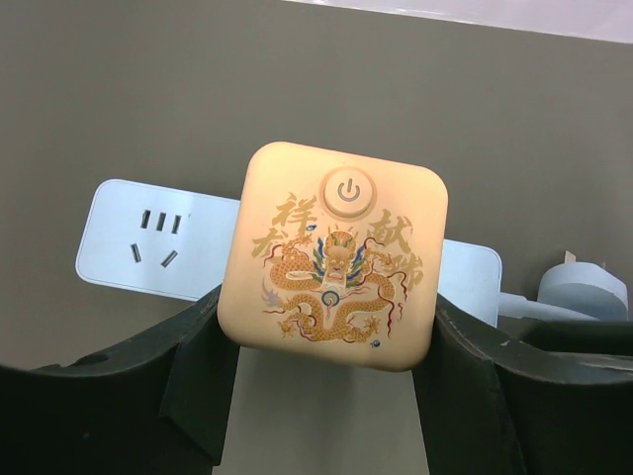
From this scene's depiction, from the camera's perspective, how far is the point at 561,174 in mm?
222

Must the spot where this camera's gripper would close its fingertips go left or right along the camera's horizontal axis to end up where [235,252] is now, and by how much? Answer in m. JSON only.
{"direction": "left", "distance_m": 0.023}

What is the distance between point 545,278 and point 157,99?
0.717 ft

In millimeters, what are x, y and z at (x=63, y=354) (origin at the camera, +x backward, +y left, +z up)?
(-166, 112, -50)

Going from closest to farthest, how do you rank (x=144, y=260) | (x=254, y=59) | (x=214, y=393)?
(x=214, y=393) → (x=144, y=260) → (x=254, y=59)

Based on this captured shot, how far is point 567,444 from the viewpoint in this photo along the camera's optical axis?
0.052 metres

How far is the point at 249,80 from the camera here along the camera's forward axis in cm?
21.4

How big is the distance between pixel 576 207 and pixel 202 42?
232 millimetres

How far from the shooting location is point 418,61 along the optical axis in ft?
0.758

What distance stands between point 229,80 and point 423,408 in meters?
0.187

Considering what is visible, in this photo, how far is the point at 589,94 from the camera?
9.48 inches

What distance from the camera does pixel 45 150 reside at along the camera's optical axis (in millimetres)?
189

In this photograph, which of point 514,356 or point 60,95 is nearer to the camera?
point 514,356

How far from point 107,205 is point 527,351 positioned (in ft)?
0.506

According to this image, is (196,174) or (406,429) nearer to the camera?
(406,429)

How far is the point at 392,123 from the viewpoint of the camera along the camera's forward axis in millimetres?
217

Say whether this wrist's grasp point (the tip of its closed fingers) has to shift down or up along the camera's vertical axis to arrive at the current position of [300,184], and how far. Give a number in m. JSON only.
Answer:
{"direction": "up", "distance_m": 0.033}

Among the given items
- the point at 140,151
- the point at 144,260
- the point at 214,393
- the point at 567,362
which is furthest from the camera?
the point at 140,151

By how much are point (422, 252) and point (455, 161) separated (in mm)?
134

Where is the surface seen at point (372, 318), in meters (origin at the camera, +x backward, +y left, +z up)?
(-0.097, -0.013, -0.020)

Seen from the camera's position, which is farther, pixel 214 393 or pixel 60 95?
pixel 60 95

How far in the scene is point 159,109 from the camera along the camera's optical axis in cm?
20.3

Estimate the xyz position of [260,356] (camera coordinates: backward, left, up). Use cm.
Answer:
(-17.5, 2.8, -5.4)

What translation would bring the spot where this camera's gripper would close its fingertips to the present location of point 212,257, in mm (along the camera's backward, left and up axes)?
(-8, 45, 11)

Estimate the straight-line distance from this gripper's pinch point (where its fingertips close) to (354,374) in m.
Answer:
0.055

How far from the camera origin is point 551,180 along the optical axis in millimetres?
220

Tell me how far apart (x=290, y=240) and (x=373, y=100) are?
5.90 inches
